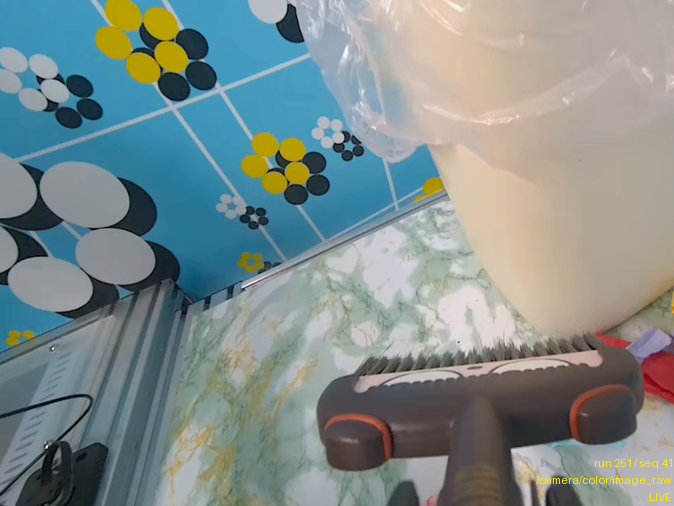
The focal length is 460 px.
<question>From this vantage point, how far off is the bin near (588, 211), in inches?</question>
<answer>9.4 inches.</answer>
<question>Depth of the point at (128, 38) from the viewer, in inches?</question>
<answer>20.4 inches.</answer>
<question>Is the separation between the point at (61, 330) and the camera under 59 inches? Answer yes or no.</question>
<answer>Yes.</answer>
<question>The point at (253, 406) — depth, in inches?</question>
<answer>17.9 inches.</answer>
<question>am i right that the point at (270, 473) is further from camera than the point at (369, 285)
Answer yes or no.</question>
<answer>No.</answer>
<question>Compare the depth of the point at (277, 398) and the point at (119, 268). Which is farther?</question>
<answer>The point at (119, 268).</answer>
